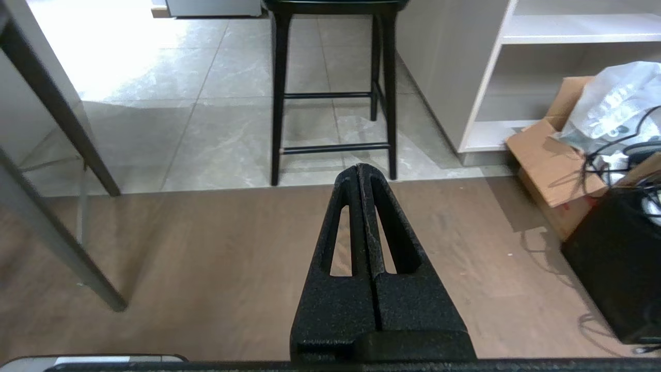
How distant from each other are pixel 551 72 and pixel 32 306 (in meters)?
1.808

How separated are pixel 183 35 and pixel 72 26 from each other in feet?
2.465

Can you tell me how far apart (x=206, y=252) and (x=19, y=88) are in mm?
953

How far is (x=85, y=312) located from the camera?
78.4 centimetres

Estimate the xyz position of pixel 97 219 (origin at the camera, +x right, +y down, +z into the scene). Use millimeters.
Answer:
(-695, 98, 985)

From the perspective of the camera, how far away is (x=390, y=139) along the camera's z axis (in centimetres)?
103.7

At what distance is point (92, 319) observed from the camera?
772 millimetres

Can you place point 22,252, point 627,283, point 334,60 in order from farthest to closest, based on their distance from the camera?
point 334,60 → point 22,252 → point 627,283

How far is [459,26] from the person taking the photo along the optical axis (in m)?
1.029

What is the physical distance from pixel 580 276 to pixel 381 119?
2.863 ft

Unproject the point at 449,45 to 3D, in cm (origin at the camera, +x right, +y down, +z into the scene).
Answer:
(39.0, -46.5, 110.2)

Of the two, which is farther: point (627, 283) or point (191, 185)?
point (191, 185)

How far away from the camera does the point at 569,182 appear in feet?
2.782

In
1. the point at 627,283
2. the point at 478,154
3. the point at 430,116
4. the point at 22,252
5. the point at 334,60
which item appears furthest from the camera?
the point at 334,60

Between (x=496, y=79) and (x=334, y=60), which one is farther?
(x=334, y=60)

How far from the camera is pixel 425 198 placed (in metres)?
1.074

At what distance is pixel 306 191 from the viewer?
108.3 cm

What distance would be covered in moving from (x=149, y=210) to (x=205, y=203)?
0.166 meters

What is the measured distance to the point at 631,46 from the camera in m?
1.064

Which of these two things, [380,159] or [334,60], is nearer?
[380,159]

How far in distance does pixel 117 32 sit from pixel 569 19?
7.720ft

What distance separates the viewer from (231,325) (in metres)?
0.768

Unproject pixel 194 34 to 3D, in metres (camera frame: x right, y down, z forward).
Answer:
(-0.853, -0.944, 2.068)
